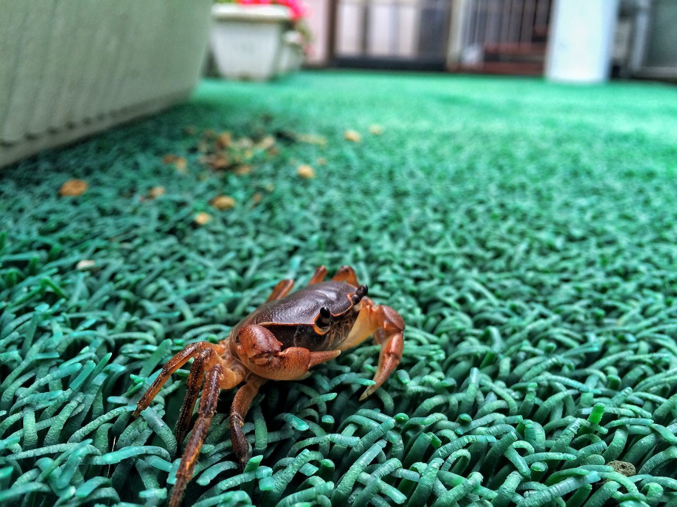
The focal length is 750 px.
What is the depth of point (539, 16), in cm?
384.3
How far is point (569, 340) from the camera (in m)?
0.90
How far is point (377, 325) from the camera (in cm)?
87.8
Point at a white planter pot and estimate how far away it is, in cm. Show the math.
Location: (291, 52)
Endpoints: (287, 72), (295, 31)
Size in pixels = sqrt((295 - 287)^2 + (72 - 31)^2) = 42 px
Real size: about 16.0 cm
Distance = focal length * real size / size in pixels = 750 * 16.0 / 42 = 285.7 cm
